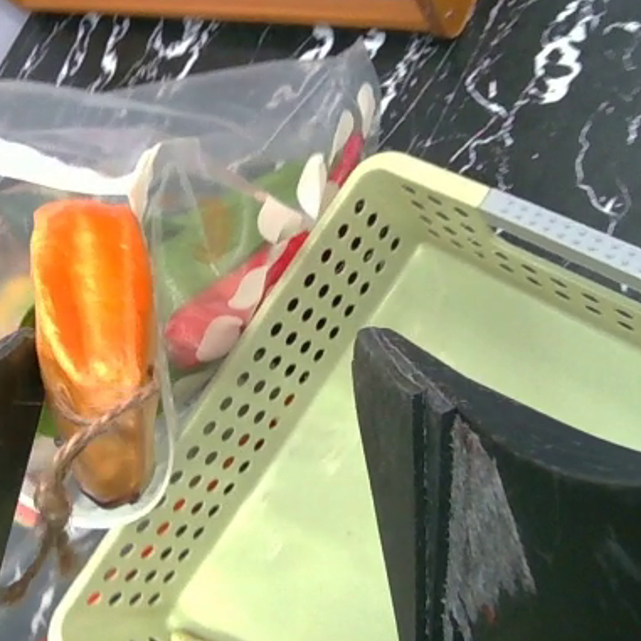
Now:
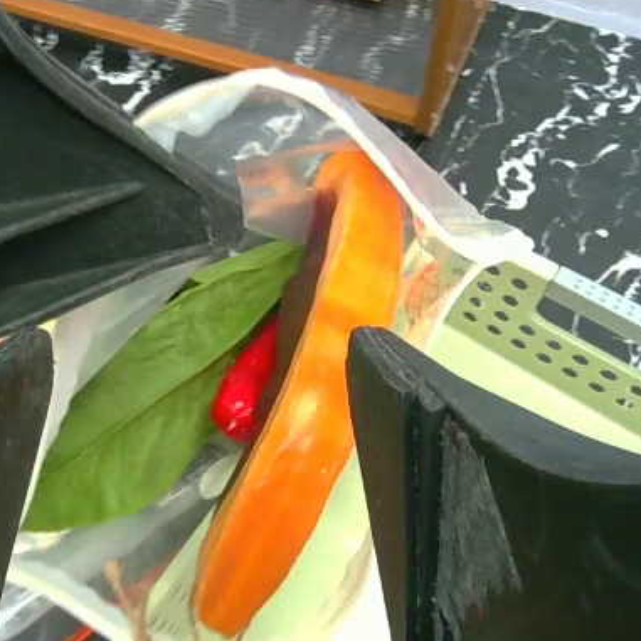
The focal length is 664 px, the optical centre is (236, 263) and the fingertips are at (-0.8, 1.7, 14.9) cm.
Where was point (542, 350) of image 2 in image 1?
[527, 274]
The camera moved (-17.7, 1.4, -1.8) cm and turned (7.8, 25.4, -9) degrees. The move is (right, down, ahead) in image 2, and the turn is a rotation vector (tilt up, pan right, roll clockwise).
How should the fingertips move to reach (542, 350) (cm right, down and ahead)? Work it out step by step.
Match in image 1: (527, 274)
Lens distortion: small
With the camera's turn undone = (527, 274) rotated by (-7.8, -25.4, 9) degrees = (207, 382)
Disparity in x = 207 − 542 = -335 px
Pixels from centre = 207 − 236 = -29 px
Depth = (focal length × move right − pixels from centre × move ahead) ÷ disparity = (664 × (-17.7) − (-29) × (-1.8)) ÷ (-335) = (-11752.8 − 52.2) ÷ (-335) = -11805 ÷ (-335) = 35.2 cm
Right of the camera = (x − centre x) × depth ÷ focal length = (542 − 236) × 35.2 ÷ 664 = 16.2 cm
Down from the camera = (y − centre y) × depth ÷ focal length = (350 − 263) × 35.2 ÷ 664 = 4.6 cm
From the fingertips = (right, down, depth) − fingertips = (16.2, 4.6, 35.2) − (-0.8, 1.7, 14.9) = (17.0, 2.9, 20.3) cm
Is that point where the fingertips would close? no
